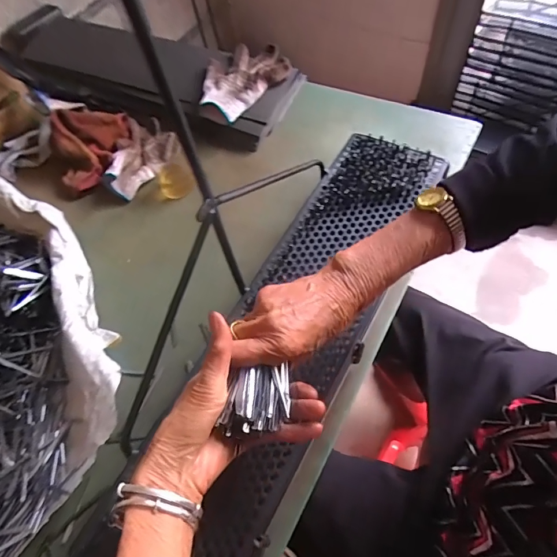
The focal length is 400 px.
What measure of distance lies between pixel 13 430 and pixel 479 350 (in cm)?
58.8

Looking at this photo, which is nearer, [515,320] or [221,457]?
[221,457]

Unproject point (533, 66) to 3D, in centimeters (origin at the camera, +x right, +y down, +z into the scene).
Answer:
(78.3, -65.0, 122.0)

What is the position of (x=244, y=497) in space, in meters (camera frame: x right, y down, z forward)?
(-0.031, 0.200, 0.363)

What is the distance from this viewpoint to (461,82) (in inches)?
52.67

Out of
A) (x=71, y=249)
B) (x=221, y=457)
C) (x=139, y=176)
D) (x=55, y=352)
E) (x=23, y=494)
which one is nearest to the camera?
(x=221, y=457)

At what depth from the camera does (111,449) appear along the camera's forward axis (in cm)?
46.9

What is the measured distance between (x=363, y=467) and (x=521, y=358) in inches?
9.78

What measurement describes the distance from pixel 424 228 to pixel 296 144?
17.67 inches

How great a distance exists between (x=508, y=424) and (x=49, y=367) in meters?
0.558

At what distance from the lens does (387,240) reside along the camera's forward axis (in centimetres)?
35.3

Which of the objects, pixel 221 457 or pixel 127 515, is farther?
pixel 221 457

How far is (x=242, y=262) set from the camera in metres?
0.604

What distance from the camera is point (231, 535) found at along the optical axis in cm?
35.5

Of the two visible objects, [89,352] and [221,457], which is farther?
[89,352]

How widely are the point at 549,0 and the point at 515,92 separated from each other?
0.865ft

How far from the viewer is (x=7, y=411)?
49.1 cm

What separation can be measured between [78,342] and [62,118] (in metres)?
0.435

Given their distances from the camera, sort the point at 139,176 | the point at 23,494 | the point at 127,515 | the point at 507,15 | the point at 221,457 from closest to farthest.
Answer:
1. the point at 127,515
2. the point at 221,457
3. the point at 23,494
4. the point at 139,176
5. the point at 507,15

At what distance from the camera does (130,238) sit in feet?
2.067

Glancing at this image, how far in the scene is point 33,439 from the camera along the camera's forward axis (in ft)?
1.526

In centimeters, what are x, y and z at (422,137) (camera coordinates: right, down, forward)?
(23.4, -23.0, 64.8)

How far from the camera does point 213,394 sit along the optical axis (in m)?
0.299
